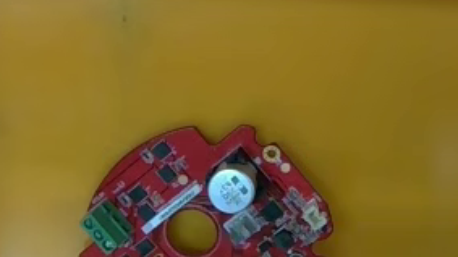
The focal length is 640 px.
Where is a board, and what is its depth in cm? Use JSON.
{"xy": [206, 243], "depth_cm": 24.1}
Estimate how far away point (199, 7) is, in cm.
21.5
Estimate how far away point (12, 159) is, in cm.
23.3
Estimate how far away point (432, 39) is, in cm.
22.1
